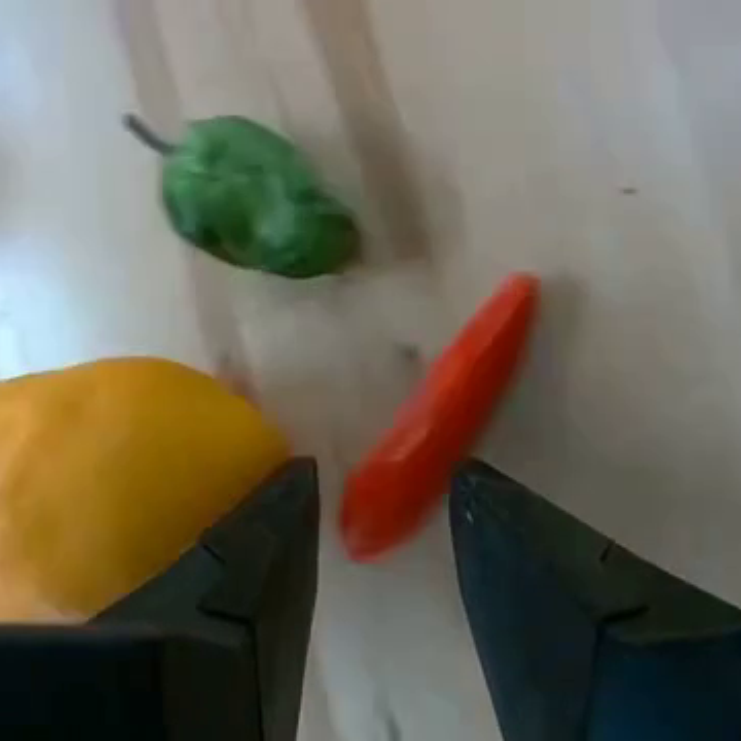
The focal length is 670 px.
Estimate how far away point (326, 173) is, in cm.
12.9
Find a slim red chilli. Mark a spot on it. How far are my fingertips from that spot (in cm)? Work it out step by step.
Where the fingertips would meet: pixel (393, 493), depth ~ 11.0 cm
Slim red chilli: pixel (441, 412), depth ~ 10.9 cm
Forward = object depth - fingertip depth = 10.9 - 11.0 = -0.1 cm
Right of the fingertips ~ 0.8 cm
Down from the fingertips ~ -1.3 cm
Distance = sqrt(forward**2 + right**2 + down**2) = sqrt((-0.1)**2 + 0.8**2 + (-1.3)**2) = 1.5 cm
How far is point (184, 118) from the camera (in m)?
0.142
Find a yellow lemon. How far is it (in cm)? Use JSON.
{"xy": [71, 484], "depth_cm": 9.3}
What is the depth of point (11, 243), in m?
0.164
